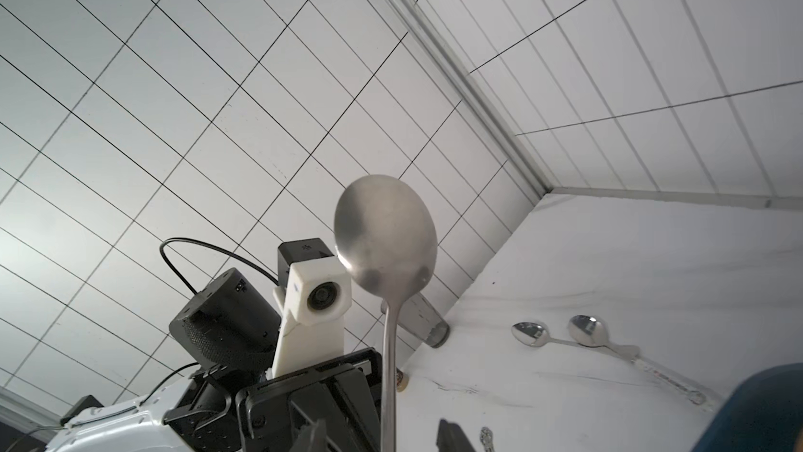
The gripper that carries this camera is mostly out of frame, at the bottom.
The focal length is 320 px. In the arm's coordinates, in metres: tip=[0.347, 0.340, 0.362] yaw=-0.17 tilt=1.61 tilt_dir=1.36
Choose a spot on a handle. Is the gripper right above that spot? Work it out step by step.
Handle: pixel (707, 400)
Spot straight below the gripper: below the image
Offset right in the image ≈ 0.118 m
Offset up in the image ≈ 0.169 m
Image right, in the arm's axes = (cos(yaw), sin(yaw)) = (cos(-0.17), sin(-0.17)) = (0.986, -0.169)
Image up, in the arm's axes = (-sin(yaw), cos(yaw)) = (0.169, 0.986)
Move = offset right × image right + offset up × image up = 0.118 × (0.986, -0.169) + 0.169 × (0.169, 0.986) = (0.145, 0.147) m
Goal = tip + move = (0.347, 0.340) + (0.145, 0.147) = (0.492, 0.487) m
Length of the move = √(0.145² + 0.147²) = 0.206 m
Lined up (within 0.02 m)? 0.206 ≥ 0.02, so no
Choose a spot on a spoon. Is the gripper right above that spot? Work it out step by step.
Spoon: pixel (586, 328)
Spot straight below the gripper: below the image
Offset right in the image ≈ 0.082 m
Offset up in the image ≈ 0.299 m
Image right, in the arm's axes = (cos(yaw), sin(yaw)) = (cos(-0.17), sin(-0.17)) = (0.986, -0.169)
Image up, in the arm's axes = (-sin(yaw), cos(yaw)) = (0.169, 0.986)
Move = offset right × image right + offset up × image up = 0.082 × (0.986, -0.169) + 0.299 × (0.169, 0.986) = (0.131, 0.281) m
Goal = tip + move = (0.347, 0.340) + (0.131, 0.281) = (0.478, 0.621) m
Length of the move = √(0.131² + 0.281²) = 0.310 m
Lined up (within 0.02 m)? 0.310 ≥ 0.02, so no
